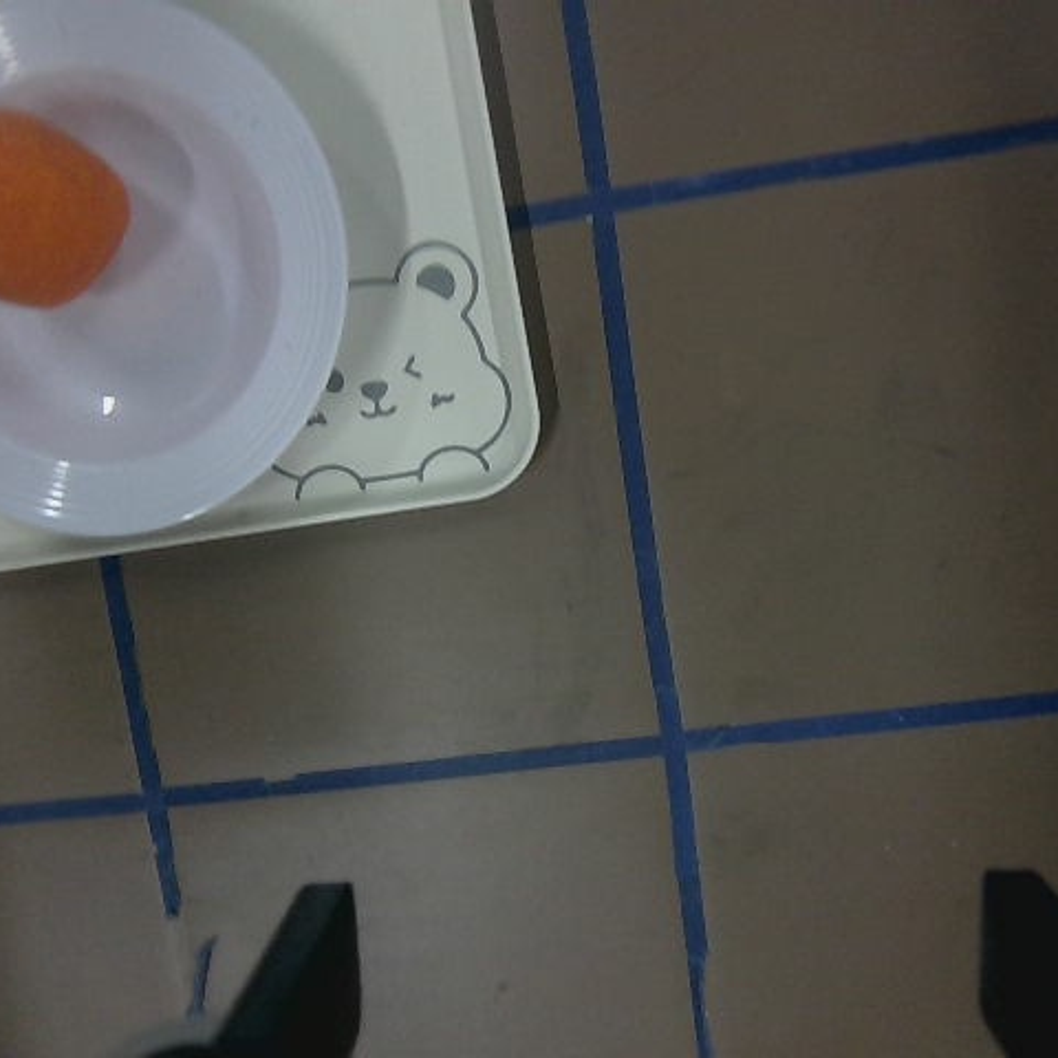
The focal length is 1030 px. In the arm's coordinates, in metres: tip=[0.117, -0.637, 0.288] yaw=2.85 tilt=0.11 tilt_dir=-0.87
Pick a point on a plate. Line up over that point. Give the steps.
Plate: at (113, 413)
Going straight down, the gripper lands at: (675, 625)
Offset right in the image ≈ -0.246 m
Offset up in the image ≈ 0.097 m
Image right, in the arm's axes = (cos(yaw), sin(yaw)) = (cos(2.85), sin(2.85)) = (-0.958, 0.287)
Image up, in the arm's axes = (-sin(yaw), cos(yaw)) = (-0.287, -0.958)
Move = offset right × image right + offset up × image up = -0.246 × (-0.958, 0.287) + 0.097 × (-0.287, -0.958) = (0.208, -0.164) m
New position = tip + move = (0.117, -0.637) + (0.208, -0.164) = (0.325, -0.801) m
Length of the move = √(0.208² + (-0.164)²) = 0.265 m
Lined up before moving (within 0.02 m)? 0.265 ≥ 0.02, so no
